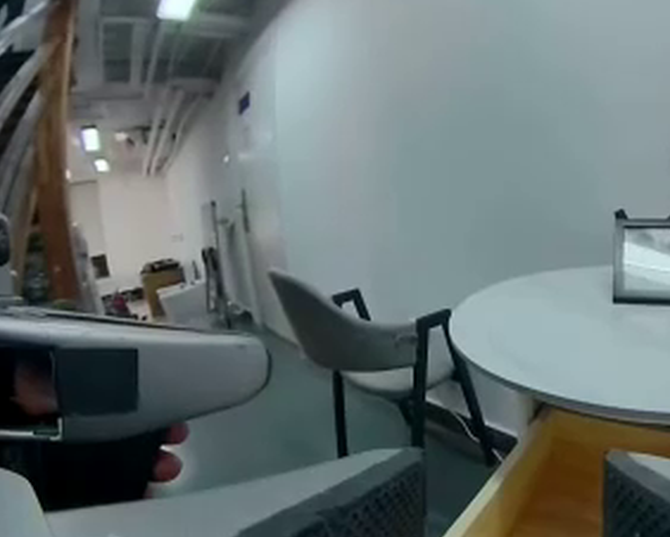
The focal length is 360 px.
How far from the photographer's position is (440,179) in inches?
46.98

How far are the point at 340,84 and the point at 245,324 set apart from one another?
2686mm

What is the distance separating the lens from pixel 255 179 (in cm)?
305.4

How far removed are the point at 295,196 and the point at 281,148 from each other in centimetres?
37.7

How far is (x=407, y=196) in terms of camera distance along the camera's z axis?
1.36 metres

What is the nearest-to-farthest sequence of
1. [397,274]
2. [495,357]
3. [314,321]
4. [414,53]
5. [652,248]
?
[495,357] < [652,248] < [314,321] < [414,53] < [397,274]

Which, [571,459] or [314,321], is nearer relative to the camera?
[571,459]

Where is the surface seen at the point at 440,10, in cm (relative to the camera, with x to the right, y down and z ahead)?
(28.3, -90.6, 108.9)

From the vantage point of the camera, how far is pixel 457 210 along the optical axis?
114.2 cm

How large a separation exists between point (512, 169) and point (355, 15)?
1191mm

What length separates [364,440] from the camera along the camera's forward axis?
1.56 m

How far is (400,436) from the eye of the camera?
4.981ft

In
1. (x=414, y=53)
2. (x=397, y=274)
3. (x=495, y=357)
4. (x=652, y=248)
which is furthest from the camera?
(x=397, y=274)

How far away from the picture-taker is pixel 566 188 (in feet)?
2.54

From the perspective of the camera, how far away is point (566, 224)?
2.597 ft

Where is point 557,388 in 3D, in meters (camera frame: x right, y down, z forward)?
(0.182, 0.109, 0.260)

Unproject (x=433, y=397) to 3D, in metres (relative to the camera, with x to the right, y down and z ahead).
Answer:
(0.395, 0.571, 1.500)

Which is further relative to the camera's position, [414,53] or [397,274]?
[397,274]

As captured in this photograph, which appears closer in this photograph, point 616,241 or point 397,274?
point 616,241

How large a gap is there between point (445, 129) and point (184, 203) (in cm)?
541.0

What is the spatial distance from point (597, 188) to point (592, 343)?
1.926 feet

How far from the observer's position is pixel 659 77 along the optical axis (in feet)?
1.68

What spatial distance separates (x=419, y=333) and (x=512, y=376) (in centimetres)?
61.7
